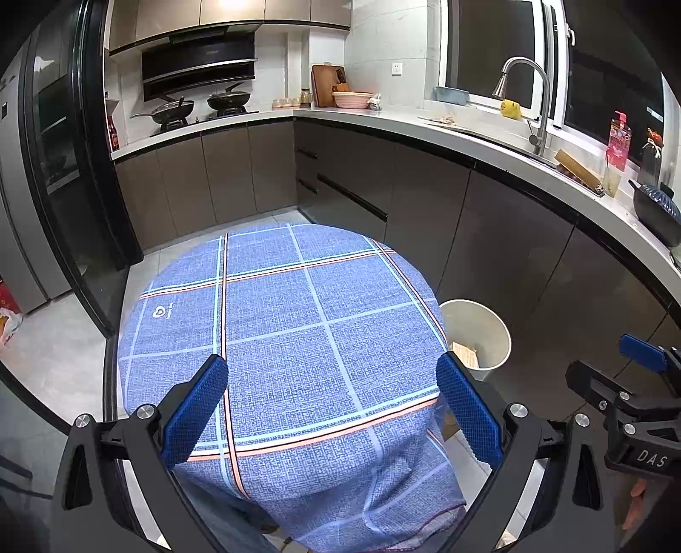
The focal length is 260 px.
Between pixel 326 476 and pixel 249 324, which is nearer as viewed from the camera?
pixel 326 476

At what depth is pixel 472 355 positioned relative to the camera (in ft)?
1.847

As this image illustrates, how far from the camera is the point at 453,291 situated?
2.802ft

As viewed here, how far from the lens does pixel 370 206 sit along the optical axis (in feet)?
3.740

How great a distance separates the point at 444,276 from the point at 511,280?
27.6 cm

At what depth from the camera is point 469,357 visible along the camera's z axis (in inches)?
21.81

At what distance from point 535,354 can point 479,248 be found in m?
0.370

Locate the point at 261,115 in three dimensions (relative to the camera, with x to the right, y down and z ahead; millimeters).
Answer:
(-480, -1103, 1393)

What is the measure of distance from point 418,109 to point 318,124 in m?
0.617

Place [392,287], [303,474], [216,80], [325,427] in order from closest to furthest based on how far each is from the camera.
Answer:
1. [303,474]
2. [325,427]
3. [392,287]
4. [216,80]

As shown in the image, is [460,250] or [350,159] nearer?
[460,250]

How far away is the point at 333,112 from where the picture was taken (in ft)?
3.557

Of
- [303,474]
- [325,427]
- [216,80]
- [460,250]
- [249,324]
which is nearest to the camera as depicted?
[303,474]

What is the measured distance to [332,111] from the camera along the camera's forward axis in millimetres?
1144

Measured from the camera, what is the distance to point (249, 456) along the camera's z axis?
232 mm

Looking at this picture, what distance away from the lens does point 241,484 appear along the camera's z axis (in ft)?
0.677

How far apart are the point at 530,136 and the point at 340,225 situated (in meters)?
1.088

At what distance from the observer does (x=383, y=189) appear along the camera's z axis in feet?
3.309

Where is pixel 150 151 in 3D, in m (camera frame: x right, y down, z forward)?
(-1.147, -0.833, 1.165)

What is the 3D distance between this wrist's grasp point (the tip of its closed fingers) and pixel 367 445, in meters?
0.187

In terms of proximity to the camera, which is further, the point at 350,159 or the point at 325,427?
the point at 350,159

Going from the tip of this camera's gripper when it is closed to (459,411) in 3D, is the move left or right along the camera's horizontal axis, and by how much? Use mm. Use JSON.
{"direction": "right", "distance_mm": 49}

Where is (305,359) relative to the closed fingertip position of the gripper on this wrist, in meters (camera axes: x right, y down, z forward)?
(-0.040, 0.065, 0.212)

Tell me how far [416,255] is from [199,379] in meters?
0.977

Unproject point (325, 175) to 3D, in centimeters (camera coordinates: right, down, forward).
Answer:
(-5.6, -63.3, 141.6)

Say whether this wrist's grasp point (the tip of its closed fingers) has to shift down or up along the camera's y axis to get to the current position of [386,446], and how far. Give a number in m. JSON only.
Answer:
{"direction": "down", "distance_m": 0.144}

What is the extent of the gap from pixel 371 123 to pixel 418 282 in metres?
0.773
